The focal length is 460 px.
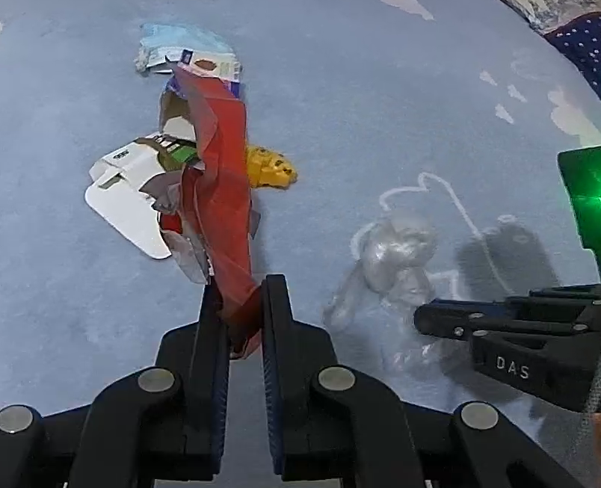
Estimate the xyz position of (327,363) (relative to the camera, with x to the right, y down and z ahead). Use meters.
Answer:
(0.006, 0.024, 0.091)

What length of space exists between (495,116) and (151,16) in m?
0.385

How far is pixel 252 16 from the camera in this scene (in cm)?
45.6

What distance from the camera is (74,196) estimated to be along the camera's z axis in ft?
0.858

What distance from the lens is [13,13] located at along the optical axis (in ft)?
1.184

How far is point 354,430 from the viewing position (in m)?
0.070

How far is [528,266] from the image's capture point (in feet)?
1.092

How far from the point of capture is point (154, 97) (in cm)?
33.5

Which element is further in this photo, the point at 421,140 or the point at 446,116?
the point at 446,116

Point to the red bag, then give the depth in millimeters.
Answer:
[220,187], 137 millimeters

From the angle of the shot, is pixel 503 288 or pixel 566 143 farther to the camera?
pixel 566 143

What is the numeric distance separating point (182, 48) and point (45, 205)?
183 mm

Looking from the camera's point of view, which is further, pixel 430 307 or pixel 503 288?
pixel 503 288

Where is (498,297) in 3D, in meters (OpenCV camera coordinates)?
(0.141, 0.042, 0.306)

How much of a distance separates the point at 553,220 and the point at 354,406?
377mm

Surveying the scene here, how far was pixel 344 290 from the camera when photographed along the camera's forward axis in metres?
0.278

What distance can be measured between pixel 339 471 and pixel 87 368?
175mm

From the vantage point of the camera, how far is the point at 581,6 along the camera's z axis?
2.325ft
